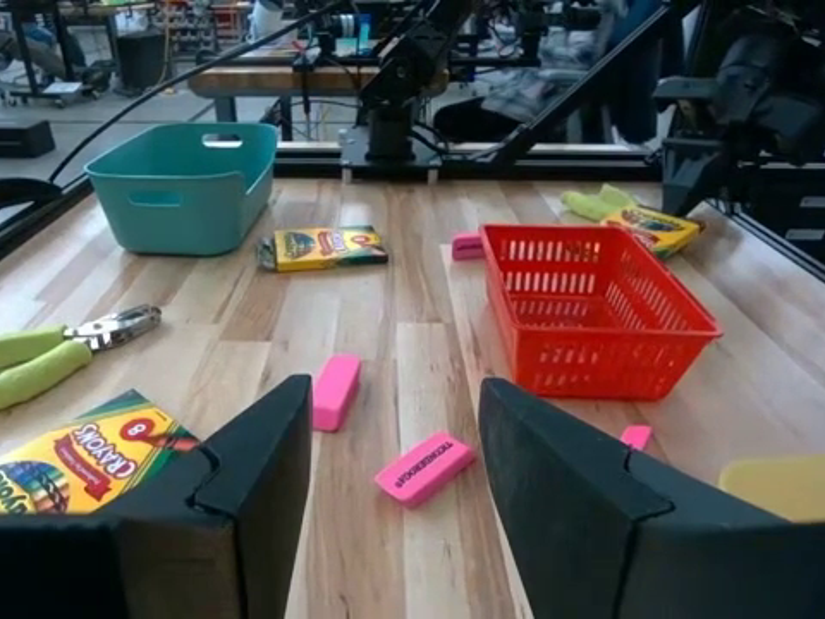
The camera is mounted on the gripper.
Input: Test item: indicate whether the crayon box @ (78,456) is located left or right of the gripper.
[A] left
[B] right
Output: A
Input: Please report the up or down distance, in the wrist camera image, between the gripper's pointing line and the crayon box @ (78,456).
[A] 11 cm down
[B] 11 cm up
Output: A
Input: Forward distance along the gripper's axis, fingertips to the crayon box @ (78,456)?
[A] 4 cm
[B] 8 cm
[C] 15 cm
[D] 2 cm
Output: C
